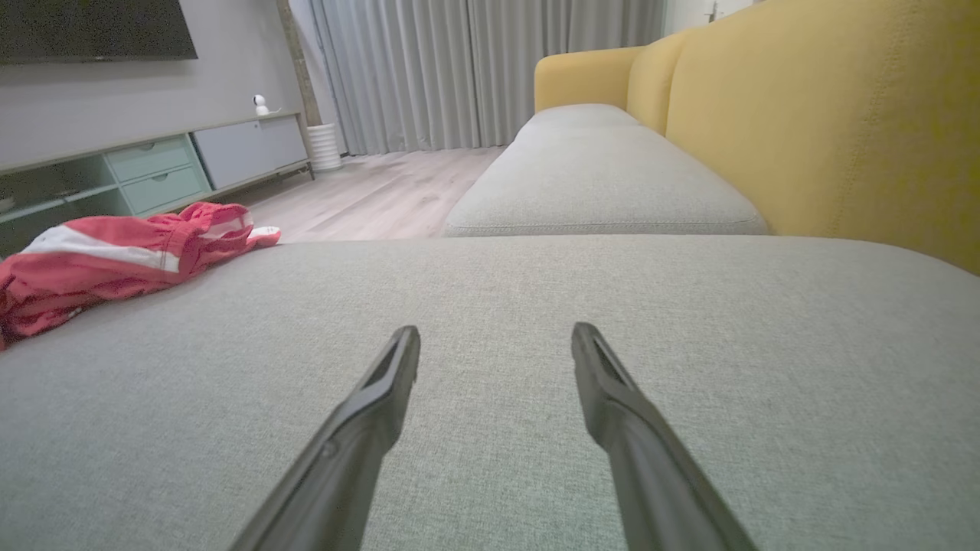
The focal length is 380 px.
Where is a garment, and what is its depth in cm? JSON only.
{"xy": [115, 252], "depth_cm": 37.4}
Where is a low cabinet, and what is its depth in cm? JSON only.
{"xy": [153, 168], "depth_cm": 181.9}
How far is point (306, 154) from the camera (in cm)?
290.6
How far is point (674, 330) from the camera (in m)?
0.266
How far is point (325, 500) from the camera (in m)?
0.061
